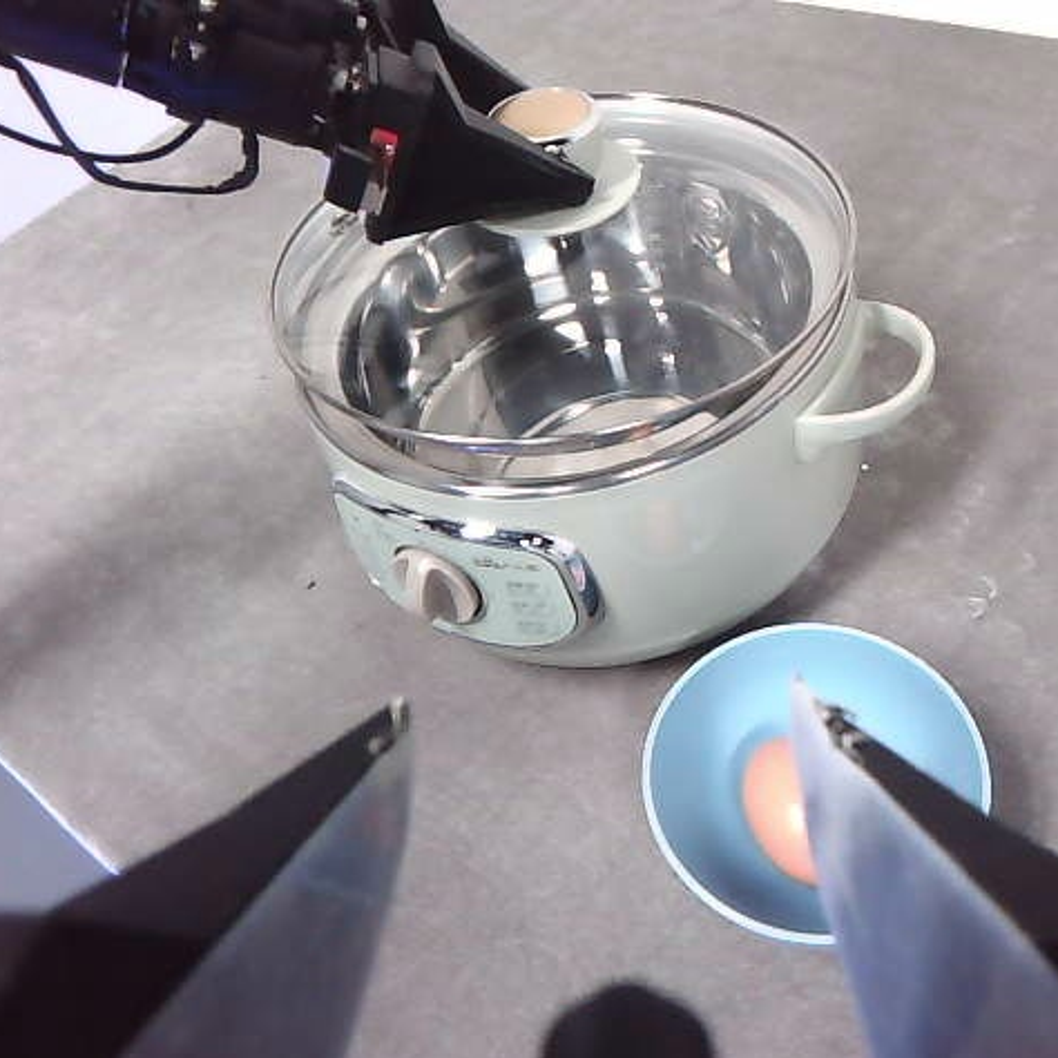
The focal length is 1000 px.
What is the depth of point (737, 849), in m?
0.381
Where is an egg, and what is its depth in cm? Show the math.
Position in the image: (777, 811)
Edges: (763, 744), (785, 874)
Size in pixels = sqrt((785 - 763)^2 + (874 - 744)^2) = 132 px
Real size ≈ 4.8 cm
Distance = focal length * real size / size in pixels = 1000 * 4.8 / 132 = 36.4 cm
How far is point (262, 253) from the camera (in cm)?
72.3
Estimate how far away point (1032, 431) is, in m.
0.505
